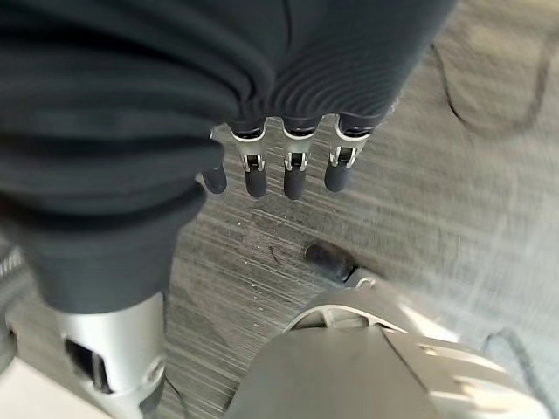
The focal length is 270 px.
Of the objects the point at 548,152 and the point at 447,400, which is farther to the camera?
the point at 548,152

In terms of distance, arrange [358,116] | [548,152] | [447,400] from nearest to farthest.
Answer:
1. [358,116]
2. [447,400]
3. [548,152]

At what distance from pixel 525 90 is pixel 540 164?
0.14m

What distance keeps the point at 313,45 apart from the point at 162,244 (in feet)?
0.19

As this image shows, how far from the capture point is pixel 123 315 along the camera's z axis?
62mm

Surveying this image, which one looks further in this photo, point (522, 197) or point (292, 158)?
point (522, 197)

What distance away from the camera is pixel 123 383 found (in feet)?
0.22

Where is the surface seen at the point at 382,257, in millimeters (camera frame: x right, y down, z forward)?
(243, 69, 581)

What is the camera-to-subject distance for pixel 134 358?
6.7 cm

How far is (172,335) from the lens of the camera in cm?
71.6

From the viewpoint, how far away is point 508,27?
501mm

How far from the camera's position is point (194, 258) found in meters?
0.68

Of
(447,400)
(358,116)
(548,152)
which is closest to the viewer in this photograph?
(358,116)

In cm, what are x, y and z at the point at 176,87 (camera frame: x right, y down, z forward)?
(-1.6, -2.5, 5.0)

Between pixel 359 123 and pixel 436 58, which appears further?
pixel 436 58

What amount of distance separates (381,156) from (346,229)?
0.16 m

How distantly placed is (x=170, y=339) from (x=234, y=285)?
0.771 ft

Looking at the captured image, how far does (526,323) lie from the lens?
1.756ft

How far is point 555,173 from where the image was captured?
50.5 cm

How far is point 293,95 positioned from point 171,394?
859 millimetres

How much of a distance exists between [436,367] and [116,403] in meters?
0.19

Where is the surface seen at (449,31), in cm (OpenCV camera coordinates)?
(34.9, -36.8, 52.2)

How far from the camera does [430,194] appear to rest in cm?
55.2
